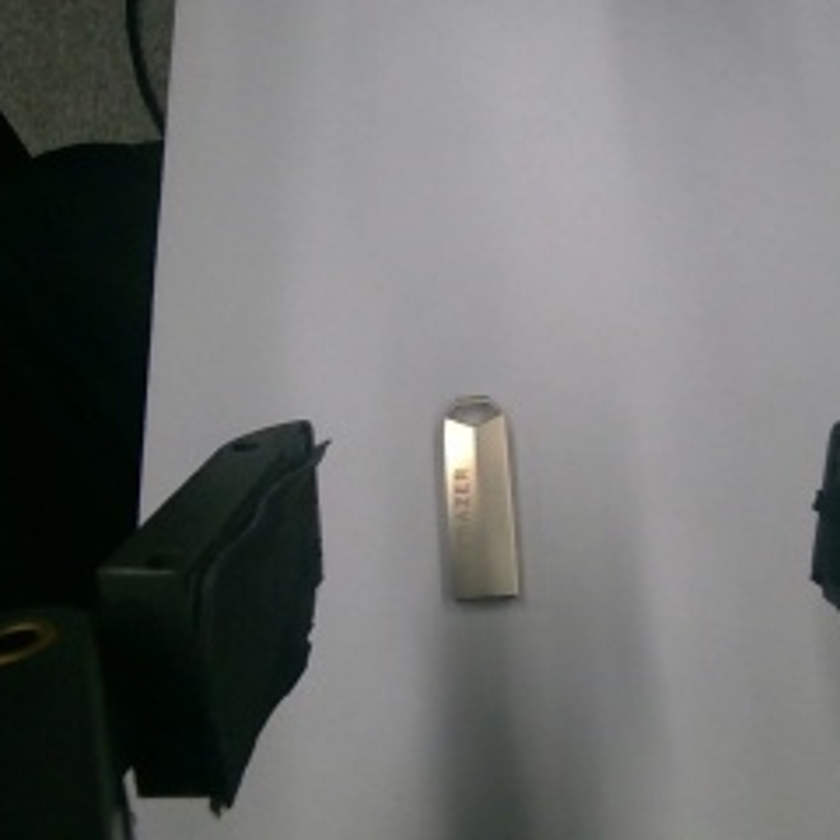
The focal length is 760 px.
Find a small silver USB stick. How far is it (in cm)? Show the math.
Position in the image: (481, 505)
Endpoints: (476, 396), (482, 599)
Apparent span = √((482 − 476)² + (599 − 396)²) = 203 px
True span ≈ 3.9 cm
Distance = focal length × true span / apparent span = 760 × 3.9 / 203 = 14.6 cm
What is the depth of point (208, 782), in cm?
6.9
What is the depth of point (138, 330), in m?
0.239
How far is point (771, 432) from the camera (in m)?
0.148
